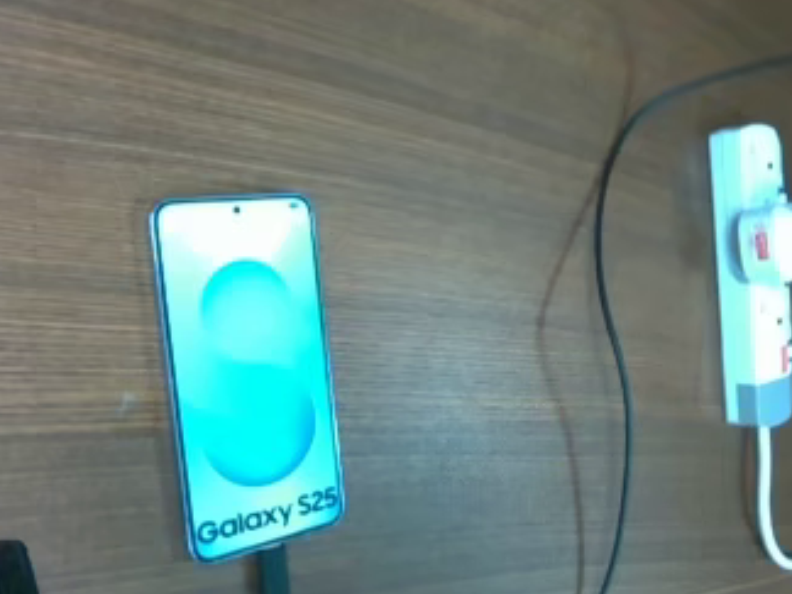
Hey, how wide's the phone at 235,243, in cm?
Around 7.0 cm, I'd say.
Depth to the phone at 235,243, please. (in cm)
32.8 cm, roughly.
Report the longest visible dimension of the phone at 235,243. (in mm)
I make the phone at 235,243 about 145 mm.
